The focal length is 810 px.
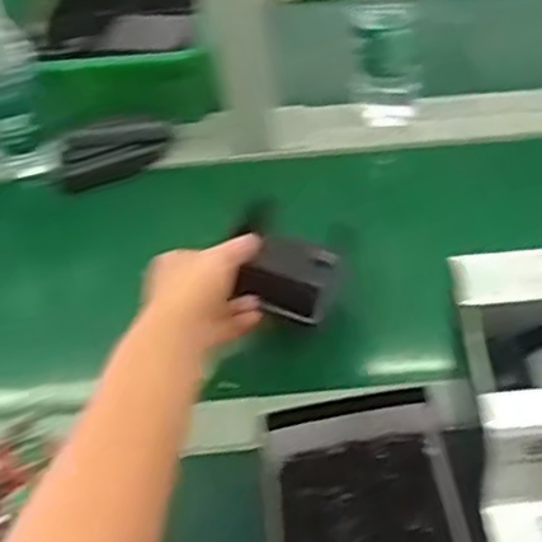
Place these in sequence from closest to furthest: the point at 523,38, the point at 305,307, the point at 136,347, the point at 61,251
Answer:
the point at 136,347 < the point at 305,307 < the point at 61,251 < the point at 523,38

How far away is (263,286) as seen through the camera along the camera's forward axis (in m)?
0.608

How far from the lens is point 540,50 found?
3.776 feet

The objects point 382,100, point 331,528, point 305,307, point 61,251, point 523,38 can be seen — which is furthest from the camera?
point 523,38

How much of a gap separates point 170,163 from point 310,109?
0.520 feet

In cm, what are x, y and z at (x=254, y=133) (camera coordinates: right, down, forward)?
(-1.7, -14.2, 83.4)

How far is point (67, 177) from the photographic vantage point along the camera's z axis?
864 millimetres

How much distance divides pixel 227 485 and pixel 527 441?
21.0 cm

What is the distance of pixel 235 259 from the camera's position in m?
0.572

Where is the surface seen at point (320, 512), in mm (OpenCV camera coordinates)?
(33, 149, 531)

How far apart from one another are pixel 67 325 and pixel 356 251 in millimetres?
379

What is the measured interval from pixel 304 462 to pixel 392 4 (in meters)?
0.443

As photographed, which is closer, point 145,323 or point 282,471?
point 145,323

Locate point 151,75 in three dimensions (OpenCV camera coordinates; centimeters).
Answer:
(-12.4, -20.6, 85.8)

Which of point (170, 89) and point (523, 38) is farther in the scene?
point (523, 38)

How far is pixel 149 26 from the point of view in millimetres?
880

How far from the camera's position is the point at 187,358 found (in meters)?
0.506

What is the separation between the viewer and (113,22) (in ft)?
2.962

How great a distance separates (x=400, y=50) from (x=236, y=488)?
459 mm

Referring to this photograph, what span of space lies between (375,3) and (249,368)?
0.375 meters

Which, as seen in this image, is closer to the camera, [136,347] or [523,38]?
[136,347]

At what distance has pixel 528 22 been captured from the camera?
1141 millimetres

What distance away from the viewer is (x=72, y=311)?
41.46 inches
